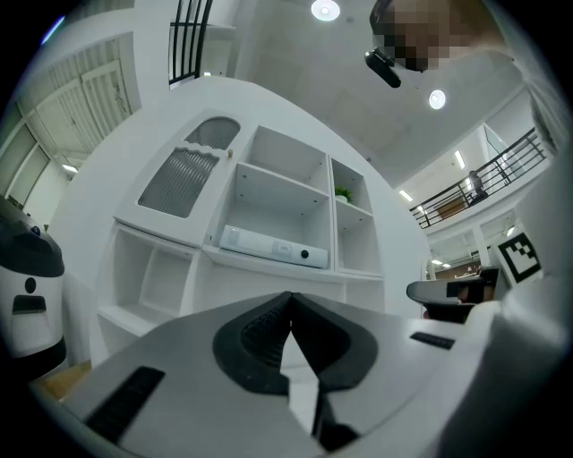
Please compare the higher shelf at (283, 210) and the spot at (176, 216) and say which is nearer to the camera. In the comparison between the higher shelf at (283, 210) and the spot at (176, 216), the closer to the camera is the spot at (176, 216).
how far between the higher shelf at (283, 210) and the spot at (295, 136) The segment joining the higher shelf at (283, 210) and the spot at (295, 136) has a length of 82.8 centimeters.
How much distance lies between the spot at (209, 232) and the spot at (246, 107), point to point? The spot at (209, 232) and the spot at (246, 107) sit about 133.4 centimeters from each other.
I want to know how far the spot at (379, 299) is from the camera. The picture puts the spot at (379, 299) at a depth of 48.4 centimeters.
Which of the two, the spot at (325, 190) or the spot at (345, 224), is further from the camera? Out of the spot at (325, 190) and the spot at (345, 224), the one further from the camera is the spot at (345, 224).
Which lies at a shorter distance from the camera: the spot at (209, 232) or the spot at (246, 107)? In this photo, of the spot at (209, 232) and the spot at (246, 107), the one closer to the camera is the spot at (209, 232).
